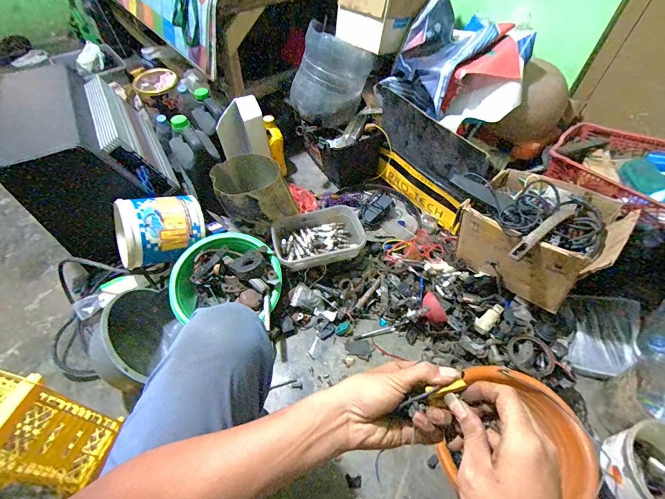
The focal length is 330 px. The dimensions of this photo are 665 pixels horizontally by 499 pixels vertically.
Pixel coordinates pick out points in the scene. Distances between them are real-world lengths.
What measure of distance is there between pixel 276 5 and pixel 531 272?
105.5cm

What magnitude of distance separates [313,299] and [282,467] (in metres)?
0.583

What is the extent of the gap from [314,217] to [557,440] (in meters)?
0.738

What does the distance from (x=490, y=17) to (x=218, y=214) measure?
1042 millimetres

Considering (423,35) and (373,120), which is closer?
(423,35)

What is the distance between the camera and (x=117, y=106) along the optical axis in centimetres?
105.2

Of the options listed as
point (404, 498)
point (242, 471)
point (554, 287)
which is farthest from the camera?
point (554, 287)

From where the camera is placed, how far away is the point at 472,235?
0.863 meters

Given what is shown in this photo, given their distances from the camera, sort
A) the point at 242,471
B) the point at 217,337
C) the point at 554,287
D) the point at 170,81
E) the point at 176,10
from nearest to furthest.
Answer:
the point at 242,471
the point at 217,337
the point at 554,287
the point at 176,10
the point at 170,81

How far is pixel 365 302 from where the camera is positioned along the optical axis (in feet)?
3.014

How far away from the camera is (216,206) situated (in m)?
1.019

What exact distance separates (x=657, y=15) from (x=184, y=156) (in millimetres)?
1222

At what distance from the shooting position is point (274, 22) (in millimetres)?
1036

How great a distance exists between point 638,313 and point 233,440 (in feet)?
3.337

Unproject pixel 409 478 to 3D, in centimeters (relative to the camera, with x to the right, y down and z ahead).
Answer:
(15.6, 46.7, 70.4)

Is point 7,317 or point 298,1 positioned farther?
point 298,1

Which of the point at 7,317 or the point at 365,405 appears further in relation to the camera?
the point at 7,317

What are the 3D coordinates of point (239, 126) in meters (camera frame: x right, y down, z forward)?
(-0.274, -0.359, 0.944)

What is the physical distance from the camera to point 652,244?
79.1 centimetres

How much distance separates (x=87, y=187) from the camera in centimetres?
79.1

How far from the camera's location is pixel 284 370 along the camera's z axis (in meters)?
0.826

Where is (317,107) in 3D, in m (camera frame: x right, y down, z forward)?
(-0.052, -0.479, 1.097)

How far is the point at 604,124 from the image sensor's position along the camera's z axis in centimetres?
95.5
